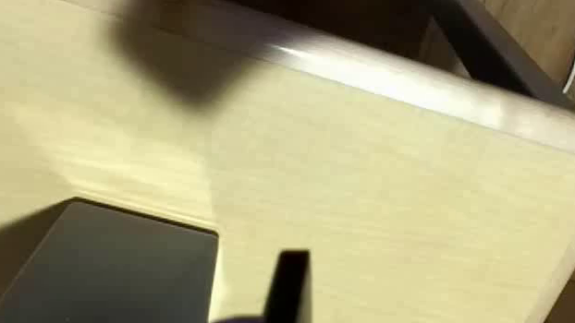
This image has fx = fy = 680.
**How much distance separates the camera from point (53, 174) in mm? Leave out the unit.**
535

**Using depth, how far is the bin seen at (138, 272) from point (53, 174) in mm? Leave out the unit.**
118

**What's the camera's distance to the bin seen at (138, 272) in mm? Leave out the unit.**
470

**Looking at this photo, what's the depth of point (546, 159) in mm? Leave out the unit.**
517

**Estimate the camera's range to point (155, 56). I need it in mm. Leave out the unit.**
491

